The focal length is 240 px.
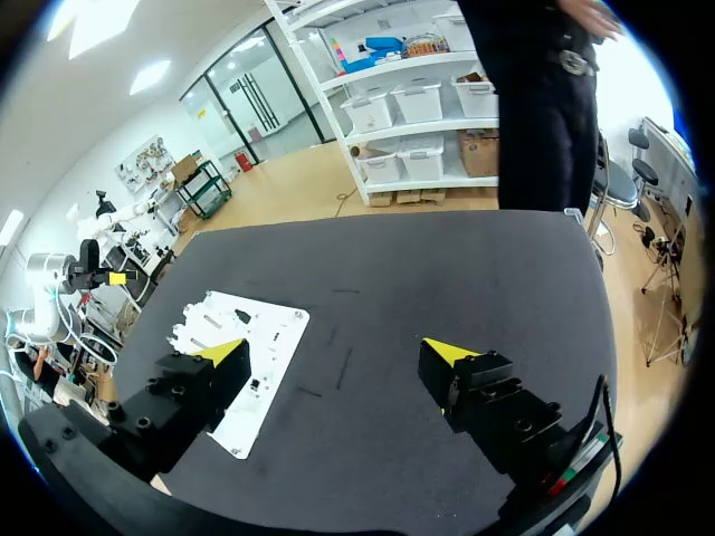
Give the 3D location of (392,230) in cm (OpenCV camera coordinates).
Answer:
(8.7, -5.4, 41.7)

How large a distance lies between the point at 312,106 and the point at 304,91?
0.256m

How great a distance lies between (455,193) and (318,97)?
1064 millimetres

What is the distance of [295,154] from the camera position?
10.328 ft

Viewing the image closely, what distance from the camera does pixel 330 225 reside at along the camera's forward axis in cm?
49.8

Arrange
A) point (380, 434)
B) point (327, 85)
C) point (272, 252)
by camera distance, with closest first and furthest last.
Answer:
point (380, 434), point (272, 252), point (327, 85)

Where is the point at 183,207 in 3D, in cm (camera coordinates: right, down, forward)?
(-269.9, -90.5, 325.1)

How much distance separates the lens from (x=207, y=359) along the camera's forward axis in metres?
0.074

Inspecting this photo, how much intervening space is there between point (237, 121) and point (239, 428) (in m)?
3.964

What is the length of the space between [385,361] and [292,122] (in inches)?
136.15

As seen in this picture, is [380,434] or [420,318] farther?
[420,318]

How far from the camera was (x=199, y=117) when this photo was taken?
2.976 metres

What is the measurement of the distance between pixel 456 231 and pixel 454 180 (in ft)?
3.760

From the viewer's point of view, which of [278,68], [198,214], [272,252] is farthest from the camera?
[198,214]

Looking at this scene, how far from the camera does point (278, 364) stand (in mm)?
307

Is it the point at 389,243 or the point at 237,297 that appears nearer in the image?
the point at 389,243

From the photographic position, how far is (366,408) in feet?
0.775

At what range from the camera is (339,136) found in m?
1.359

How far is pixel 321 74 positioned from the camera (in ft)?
5.220

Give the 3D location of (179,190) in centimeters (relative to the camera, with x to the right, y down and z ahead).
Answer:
(-239.9, -102.7, 272.6)

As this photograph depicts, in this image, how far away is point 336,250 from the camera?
1.438 feet

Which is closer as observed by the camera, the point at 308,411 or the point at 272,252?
the point at 308,411

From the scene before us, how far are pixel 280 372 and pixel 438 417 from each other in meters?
0.215
